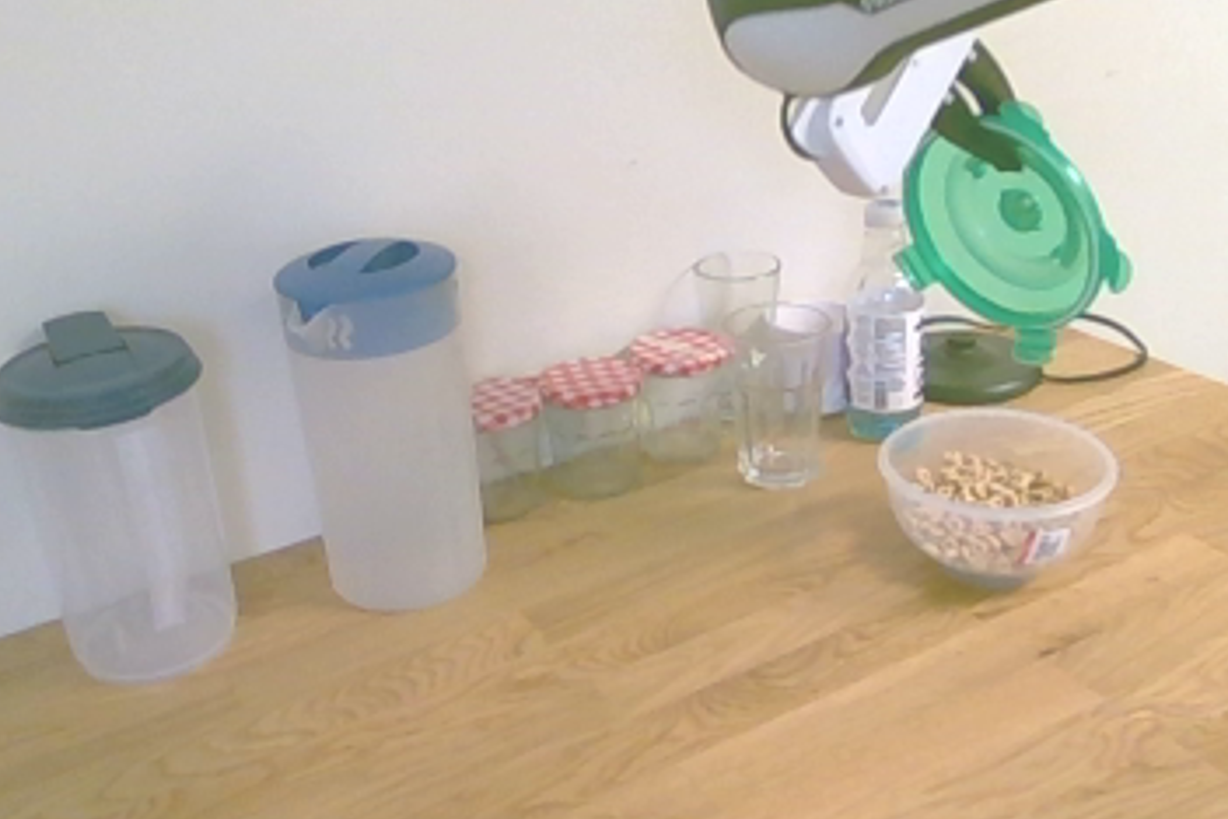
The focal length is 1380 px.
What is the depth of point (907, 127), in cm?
82.7
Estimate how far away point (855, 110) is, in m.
0.81
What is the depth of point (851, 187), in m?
0.83
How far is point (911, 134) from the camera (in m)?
0.83
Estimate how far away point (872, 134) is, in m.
0.81
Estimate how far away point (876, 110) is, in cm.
81.2
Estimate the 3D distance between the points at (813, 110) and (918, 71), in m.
0.07
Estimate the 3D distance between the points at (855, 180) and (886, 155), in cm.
2.5
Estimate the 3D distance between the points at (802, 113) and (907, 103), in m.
0.07
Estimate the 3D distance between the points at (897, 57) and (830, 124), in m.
0.17
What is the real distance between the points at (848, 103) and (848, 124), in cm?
1.2
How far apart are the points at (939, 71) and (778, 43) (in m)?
0.23
